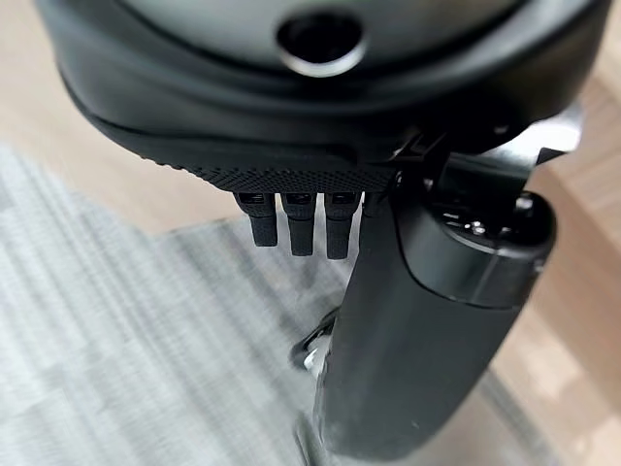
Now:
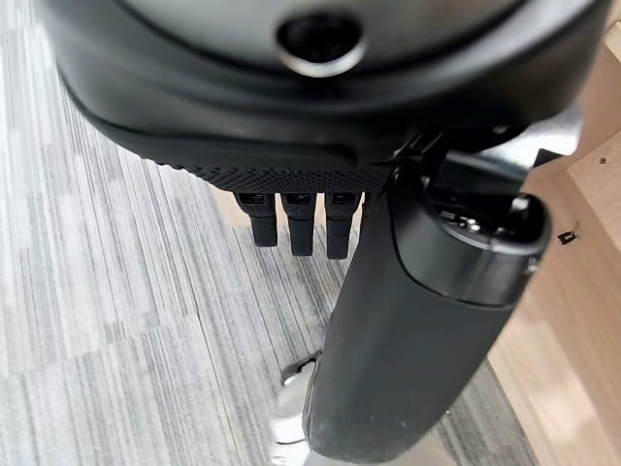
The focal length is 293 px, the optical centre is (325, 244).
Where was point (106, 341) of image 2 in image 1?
[50, 388]
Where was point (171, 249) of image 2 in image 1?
[90, 273]
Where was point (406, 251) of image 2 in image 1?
moved
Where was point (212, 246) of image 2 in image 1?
[138, 259]
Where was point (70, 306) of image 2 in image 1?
[0, 361]
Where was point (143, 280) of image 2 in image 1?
[69, 315]
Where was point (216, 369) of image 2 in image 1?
[177, 387]
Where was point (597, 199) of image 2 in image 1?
hidden
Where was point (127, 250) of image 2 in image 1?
[43, 287]
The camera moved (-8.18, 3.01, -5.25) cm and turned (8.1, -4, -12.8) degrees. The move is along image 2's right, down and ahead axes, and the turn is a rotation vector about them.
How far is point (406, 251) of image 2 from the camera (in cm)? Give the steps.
In image 1: it moved, so can't triangulate
Estimated depth ≈ 5.1 cm
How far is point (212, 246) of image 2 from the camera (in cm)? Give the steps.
In image 1: (138, 259)
Lens distortion: small
Without the rotation = (138, 259) rotated by (-8.1, 4, 12.8) degrees = (161, 261)
Disparity in x = 161 - 212 = -51 px
Pixels from centre = 161 - 325 = -164 px
Depth = (focal length * move right - pixels from centre * move ahead) / disparity = (293 * (-8.18) - (-164) * (-5.25)) / (-51) = (-2396.74 - 861) / (-51) = -3257.74 / (-51) = 63.9 cm
